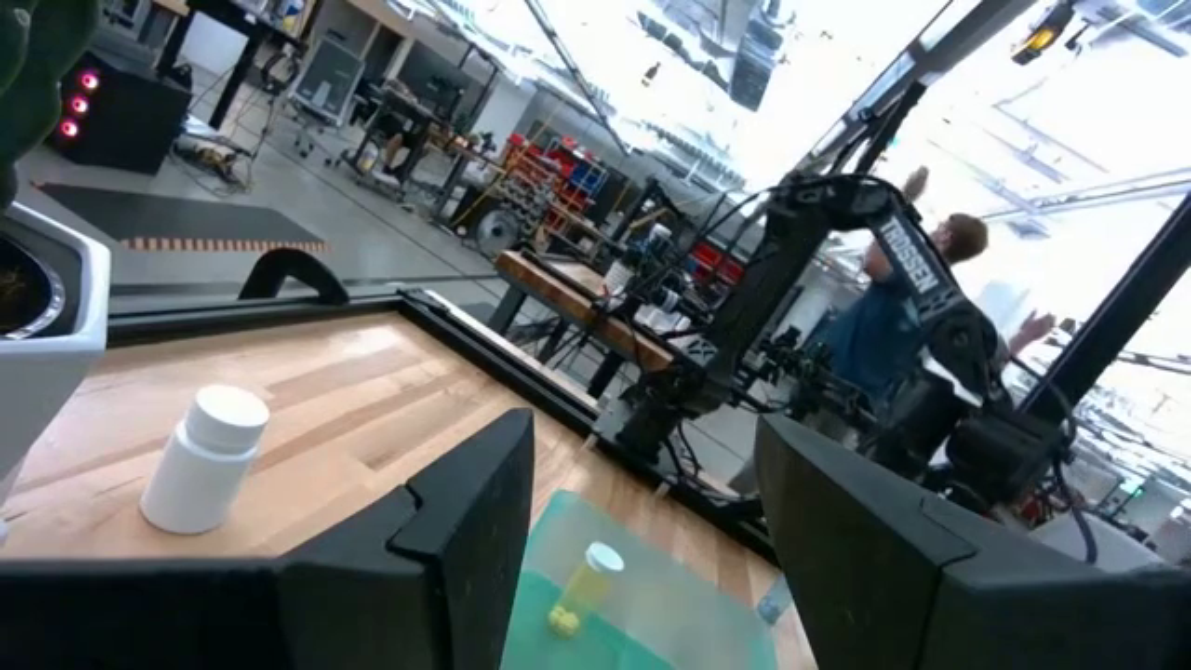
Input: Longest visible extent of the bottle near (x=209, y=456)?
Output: Roughly 8.1 centimetres at its longest.
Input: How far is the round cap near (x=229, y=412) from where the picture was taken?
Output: I'd say 30.9 centimetres.
